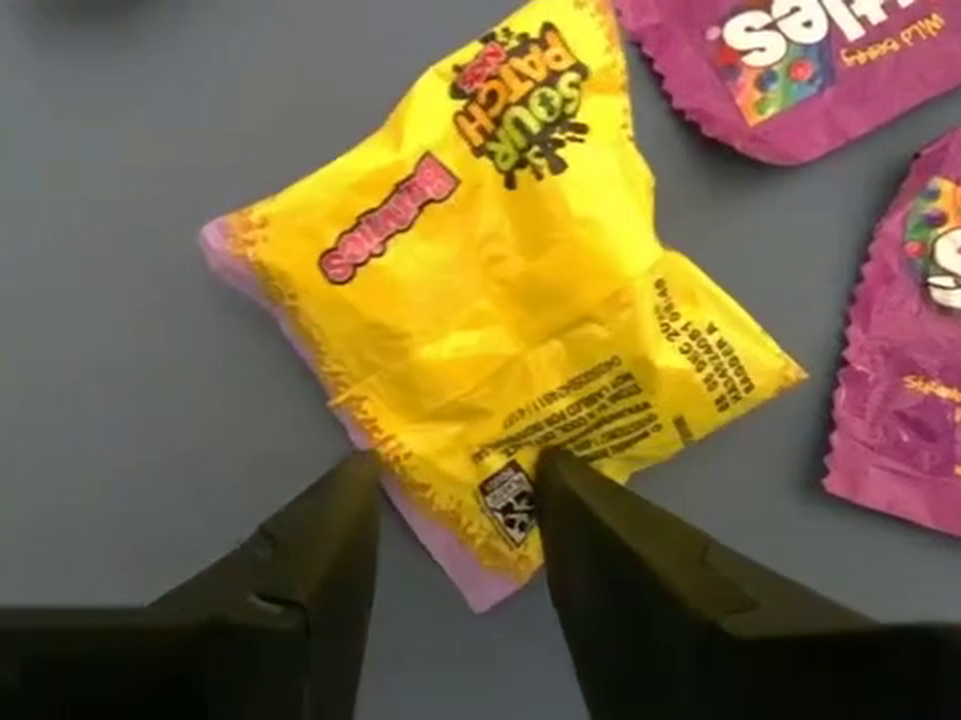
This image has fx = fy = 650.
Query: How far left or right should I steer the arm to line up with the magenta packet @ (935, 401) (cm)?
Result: right: 8.0 cm
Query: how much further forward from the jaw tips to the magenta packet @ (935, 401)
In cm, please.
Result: approx. 0.6 cm
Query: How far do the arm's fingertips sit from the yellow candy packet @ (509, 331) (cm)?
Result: approx. 2.6 cm
